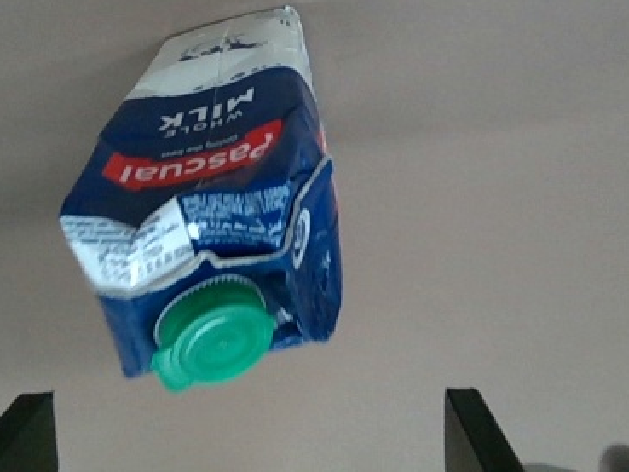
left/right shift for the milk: Left: 0.01 meters.
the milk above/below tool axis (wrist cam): Up: 0.03 meters.
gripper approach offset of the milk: 0.02 meters.
